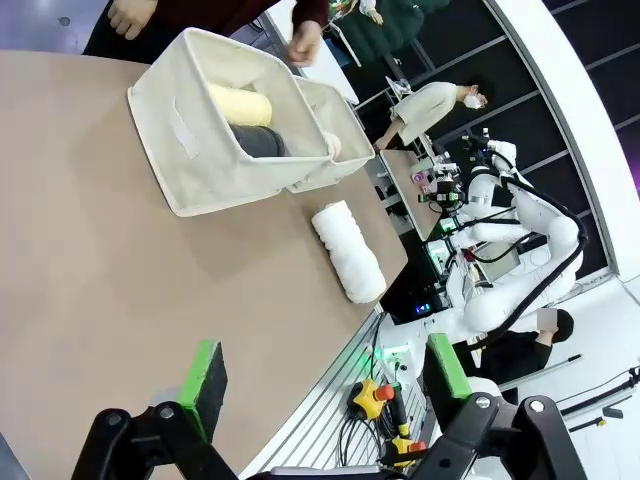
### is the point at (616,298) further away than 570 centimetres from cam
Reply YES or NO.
NO

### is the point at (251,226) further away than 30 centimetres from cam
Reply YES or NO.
YES

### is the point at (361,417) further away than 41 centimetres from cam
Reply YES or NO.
YES

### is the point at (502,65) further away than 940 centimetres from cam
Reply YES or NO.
NO

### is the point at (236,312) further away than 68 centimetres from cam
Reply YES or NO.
NO

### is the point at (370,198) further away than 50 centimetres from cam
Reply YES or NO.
YES

